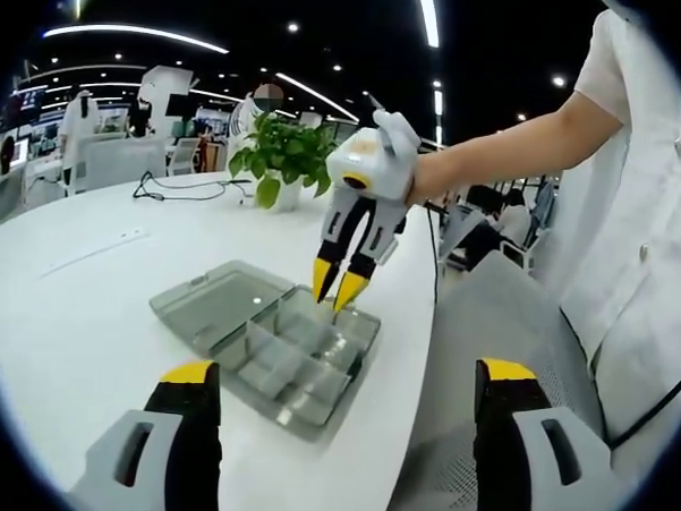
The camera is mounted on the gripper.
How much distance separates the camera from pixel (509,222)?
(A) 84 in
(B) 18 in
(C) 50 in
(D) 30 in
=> A
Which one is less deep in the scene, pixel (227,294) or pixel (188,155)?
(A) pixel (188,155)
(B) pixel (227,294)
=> B
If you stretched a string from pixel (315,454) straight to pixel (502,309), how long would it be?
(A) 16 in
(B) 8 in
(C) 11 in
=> C
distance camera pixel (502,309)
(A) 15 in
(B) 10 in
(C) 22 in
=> B
